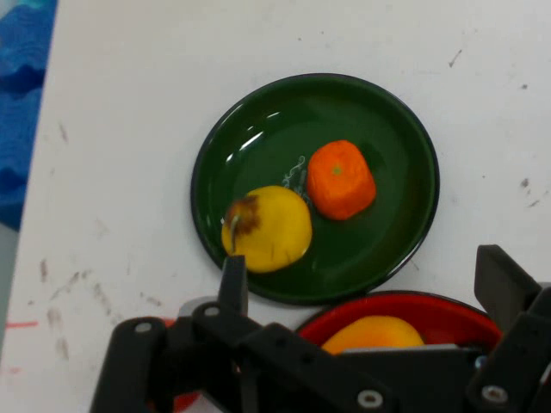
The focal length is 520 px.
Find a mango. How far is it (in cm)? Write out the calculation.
Pixel: (374, 334)
Opposite edges: (331, 336), (415, 329)
Size in pixels = √((415 - 331)² + (336 - 329)²) = 84 px
True size ≈ 6.3 cm
Depth = focal length × true size / size in pixels = 520 × 6.3 / 84 = 39.0 cm
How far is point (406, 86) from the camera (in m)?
0.524
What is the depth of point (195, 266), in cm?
48.9
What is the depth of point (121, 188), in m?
0.537
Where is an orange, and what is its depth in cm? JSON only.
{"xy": [341, 181], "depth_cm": 44.1}
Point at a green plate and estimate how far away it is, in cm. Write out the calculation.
Pixel: (387, 112)
Opposite edges: (220, 118), (409, 257)
Size in pixels = √((409 - 220)² + (257 - 118)²) = 235 px
True size ≈ 22.5 cm
Depth = focal length × true size / size in pixels = 520 × 22.5 / 235 = 49.8 cm
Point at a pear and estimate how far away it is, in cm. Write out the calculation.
Pixel: (269, 228)
Opposite edges: (225, 250), (308, 209)
Size in pixels = √((308 - 225)² + (250 - 209)²) = 93 px
True size ≈ 7.8 cm
Depth = focal length × true size / size in pixels = 520 × 7.8 / 93 = 43.6 cm
